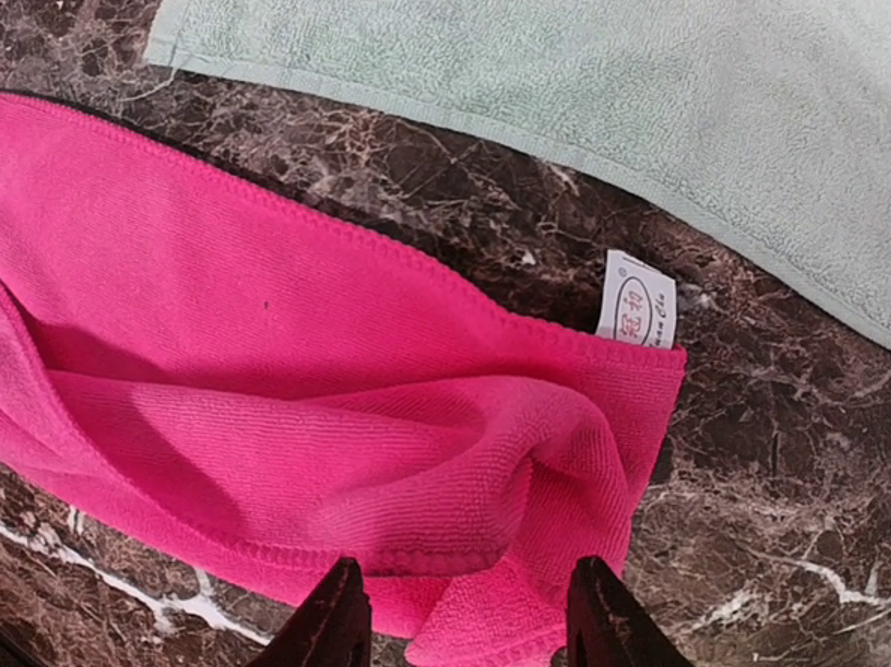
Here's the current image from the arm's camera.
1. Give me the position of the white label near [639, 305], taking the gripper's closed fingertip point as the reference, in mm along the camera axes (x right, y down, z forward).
52, -56, 58
